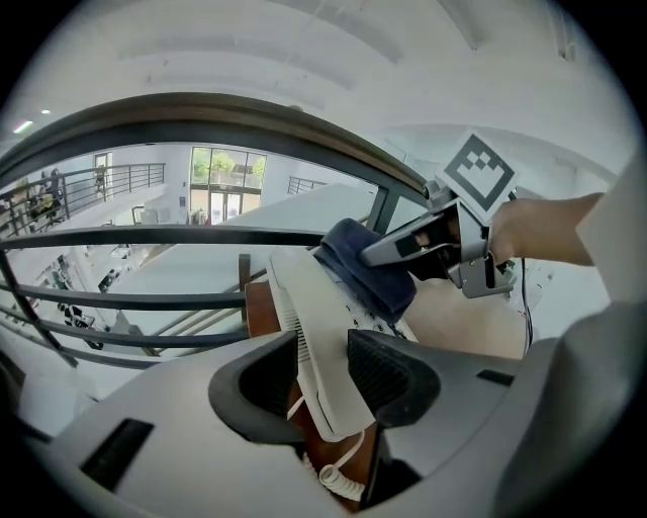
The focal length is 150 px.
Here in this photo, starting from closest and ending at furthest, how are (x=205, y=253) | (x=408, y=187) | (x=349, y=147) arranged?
1. (x=349, y=147)
2. (x=408, y=187)
3. (x=205, y=253)

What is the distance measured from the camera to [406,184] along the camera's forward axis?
1.145ft

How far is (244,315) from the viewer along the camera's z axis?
2.51 metres

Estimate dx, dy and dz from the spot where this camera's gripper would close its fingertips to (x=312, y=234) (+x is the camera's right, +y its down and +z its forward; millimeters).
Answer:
(-38, -119, 267)

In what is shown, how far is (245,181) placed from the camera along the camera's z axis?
7292mm

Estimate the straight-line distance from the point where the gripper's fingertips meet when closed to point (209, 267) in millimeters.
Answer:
2345

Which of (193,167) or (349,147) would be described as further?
(193,167)

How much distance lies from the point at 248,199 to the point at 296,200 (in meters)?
7.49

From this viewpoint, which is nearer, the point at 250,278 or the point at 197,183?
the point at 250,278

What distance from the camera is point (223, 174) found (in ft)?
21.87

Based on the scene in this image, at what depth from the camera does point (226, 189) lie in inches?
279.98

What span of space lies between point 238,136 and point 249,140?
0.02 metres

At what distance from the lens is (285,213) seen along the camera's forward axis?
204.9cm

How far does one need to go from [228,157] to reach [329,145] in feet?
30.63

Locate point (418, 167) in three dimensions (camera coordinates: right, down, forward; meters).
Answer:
(3.317, -3.307, 4.446)

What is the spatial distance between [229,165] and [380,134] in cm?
736.0

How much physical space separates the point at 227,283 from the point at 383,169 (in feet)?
7.82

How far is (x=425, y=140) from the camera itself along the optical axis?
2966mm

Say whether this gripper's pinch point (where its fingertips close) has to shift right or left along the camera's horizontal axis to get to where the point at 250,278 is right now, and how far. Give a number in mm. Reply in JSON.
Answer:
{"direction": "left", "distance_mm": 1075}

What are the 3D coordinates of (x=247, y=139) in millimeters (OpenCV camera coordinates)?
(-112, -175, 172)

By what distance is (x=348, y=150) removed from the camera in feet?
0.77

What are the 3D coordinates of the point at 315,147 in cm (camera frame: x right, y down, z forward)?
(-1.4, -18.7, 21.8)

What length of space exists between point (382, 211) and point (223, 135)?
398mm

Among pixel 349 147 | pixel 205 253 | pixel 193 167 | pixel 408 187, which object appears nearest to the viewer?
pixel 349 147

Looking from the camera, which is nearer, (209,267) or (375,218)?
(375,218)

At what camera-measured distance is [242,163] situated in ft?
21.97

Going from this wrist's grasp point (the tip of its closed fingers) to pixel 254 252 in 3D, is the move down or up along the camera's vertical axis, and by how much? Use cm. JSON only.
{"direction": "up", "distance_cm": 16.3}
